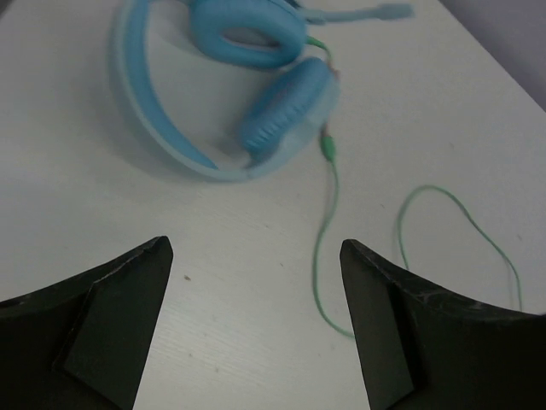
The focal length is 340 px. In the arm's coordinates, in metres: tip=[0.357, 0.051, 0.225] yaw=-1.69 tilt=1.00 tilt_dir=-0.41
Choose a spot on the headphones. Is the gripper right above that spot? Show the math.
Headphones: pixel (287, 117)
Where the gripper would land: (179, 234)
Error right in the picture ≈ 0.076 m
Error up in the picture ≈ 0.103 m
Picture right, in the arm's axes = (cos(yaw), sin(yaw)) = (cos(-1.69), sin(-1.69)) = (-0.119, -0.993)
Picture up, in the arm's axes = (-sin(yaw), cos(yaw)) = (0.993, -0.119)
Move = error right · picture right + error up · picture up = 0.076 · (-0.119, -0.993) + 0.103 · (0.993, -0.119) = (0.093, -0.088) m
Goal = tip + move = (0.357, 0.051) + (0.093, -0.088) = (0.450, -0.037) m
Distance to move = √(0.093² + (-0.088)²) = 0.128 m
Lined up (within 0.02 m)? 0.128 ≥ 0.02, so no
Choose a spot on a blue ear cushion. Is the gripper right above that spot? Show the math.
Blue ear cushion: pixel (274, 17)
Where the gripper would land: (179, 234)
Error right in the picture ≈ 0.067 m
Error up in the picture ≈ 0.195 m
Picture right, in the arm's axes = (cos(yaw), sin(yaw)) = (cos(-1.69), sin(-1.69)) = (-0.119, -0.993)
Picture up, in the arm's axes = (-sin(yaw), cos(yaw)) = (0.993, -0.119)
Move = error right · picture right + error up · picture up = 0.067 · (-0.119, -0.993) + 0.195 · (0.993, -0.119) = (0.186, -0.090) m
Goal = tip + move = (0.357, 0.051) + (0.186, -0.090) = (0.543, -0.039) m
Distance to move = √(0.186² + (-0.090)²) = 0.207 m
Lined up (within 0.02 m)? 0.207 ≥ 0.02, so no
